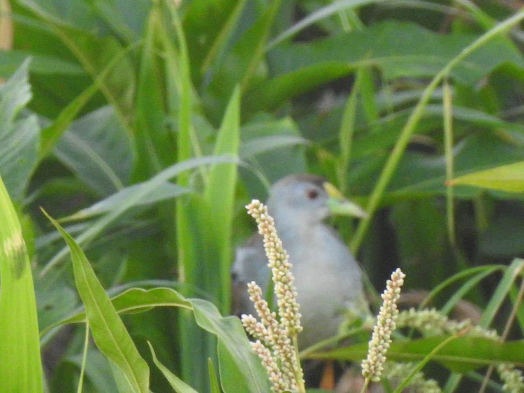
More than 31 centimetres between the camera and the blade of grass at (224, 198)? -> Yes.
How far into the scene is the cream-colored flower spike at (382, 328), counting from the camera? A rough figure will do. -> About 54 centimetres.
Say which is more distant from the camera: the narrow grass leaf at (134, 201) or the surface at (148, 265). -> The surface at (148, 265).
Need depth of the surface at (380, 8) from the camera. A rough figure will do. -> About 115 centimetres.
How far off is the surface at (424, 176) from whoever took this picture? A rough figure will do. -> About 96 centimetres.
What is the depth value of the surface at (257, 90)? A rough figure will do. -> About 99 centimetres.
